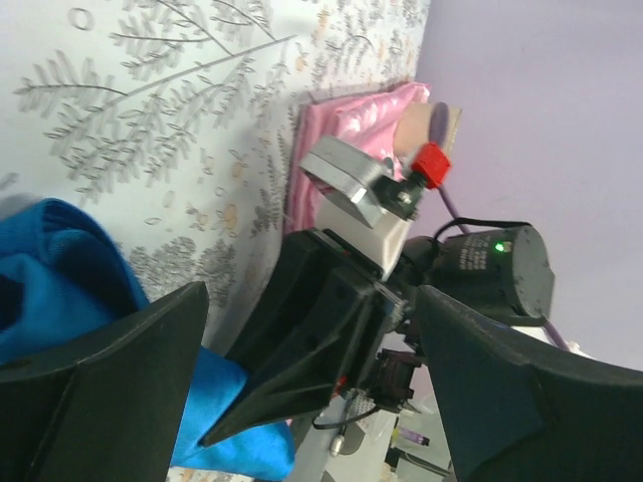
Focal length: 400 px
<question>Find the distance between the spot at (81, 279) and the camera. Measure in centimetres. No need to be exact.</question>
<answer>12 centimetres.</answer>
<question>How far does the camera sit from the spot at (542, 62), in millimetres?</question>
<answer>611 millimetres.</answer>
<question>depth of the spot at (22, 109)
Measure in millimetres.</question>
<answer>104 millimetres.</answer>
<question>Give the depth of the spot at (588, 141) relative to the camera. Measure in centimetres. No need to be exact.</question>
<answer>63 centimetres.</answer>
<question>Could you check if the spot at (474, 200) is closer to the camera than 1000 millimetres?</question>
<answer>Yes.</answer>
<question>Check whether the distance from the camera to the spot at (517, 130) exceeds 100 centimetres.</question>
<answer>No.</answer>
